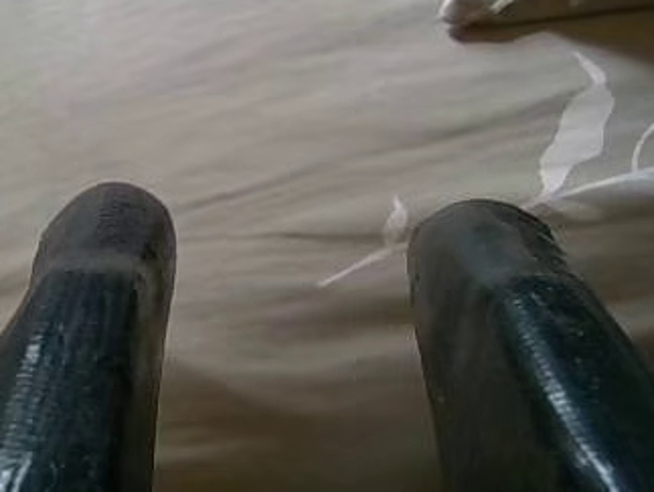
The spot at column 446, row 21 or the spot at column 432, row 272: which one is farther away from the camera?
the spot at column 446, row 21
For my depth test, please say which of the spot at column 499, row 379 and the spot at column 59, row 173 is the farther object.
the spot at column 59, row 173
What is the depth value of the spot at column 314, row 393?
34.8 cm
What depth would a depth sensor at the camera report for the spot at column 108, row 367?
6.3 cm
